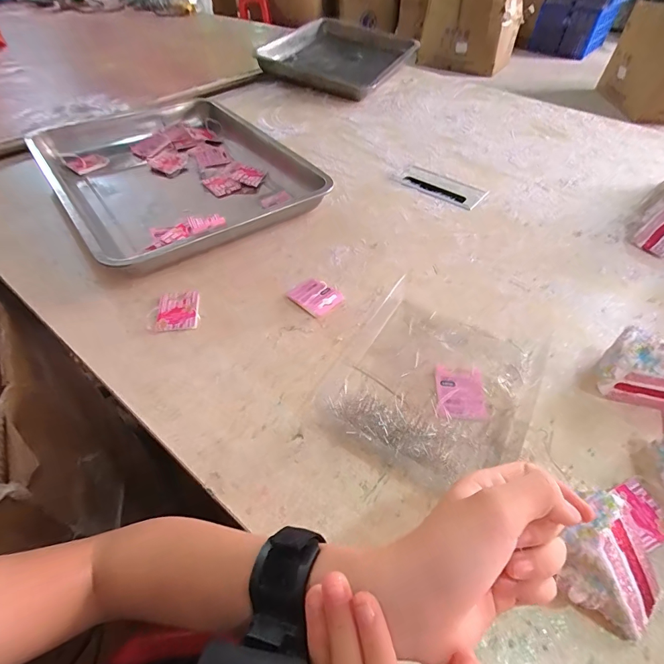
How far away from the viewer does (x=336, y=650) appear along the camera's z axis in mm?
177

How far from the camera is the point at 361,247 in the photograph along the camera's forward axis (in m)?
0.534

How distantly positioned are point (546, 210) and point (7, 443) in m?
0.797

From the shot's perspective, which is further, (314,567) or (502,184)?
(502,184)

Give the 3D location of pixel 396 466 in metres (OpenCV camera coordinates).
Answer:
(0.056, 0.117, 0.324)

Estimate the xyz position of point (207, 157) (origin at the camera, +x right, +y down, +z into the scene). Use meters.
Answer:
(-0.235, -0.329, 0.706)

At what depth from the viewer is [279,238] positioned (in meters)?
0.546

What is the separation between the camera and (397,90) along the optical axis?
1015mm

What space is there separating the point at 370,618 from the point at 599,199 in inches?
29.15

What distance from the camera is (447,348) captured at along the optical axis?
1.343ft

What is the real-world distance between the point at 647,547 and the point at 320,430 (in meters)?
0.271

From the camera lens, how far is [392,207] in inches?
24.17

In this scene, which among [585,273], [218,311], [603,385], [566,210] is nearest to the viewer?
[603,385]

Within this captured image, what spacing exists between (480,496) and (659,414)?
301mm

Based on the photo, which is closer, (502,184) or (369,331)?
(369,331)

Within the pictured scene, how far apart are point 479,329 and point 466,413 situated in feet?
0.379

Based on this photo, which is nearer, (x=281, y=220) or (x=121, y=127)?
(x=281, y=220)

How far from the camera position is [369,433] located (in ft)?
1.108

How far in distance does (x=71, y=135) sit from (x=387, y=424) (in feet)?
2.539

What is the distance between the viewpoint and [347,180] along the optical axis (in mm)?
668

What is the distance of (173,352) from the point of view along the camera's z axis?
1.321ft

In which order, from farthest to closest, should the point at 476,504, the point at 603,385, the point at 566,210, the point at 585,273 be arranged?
the point at 566,210 > the point at 585,273 > the point at 603,385 > the point at 476,504

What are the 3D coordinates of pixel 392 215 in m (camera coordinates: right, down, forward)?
(0.097, -0.187, 0.599)
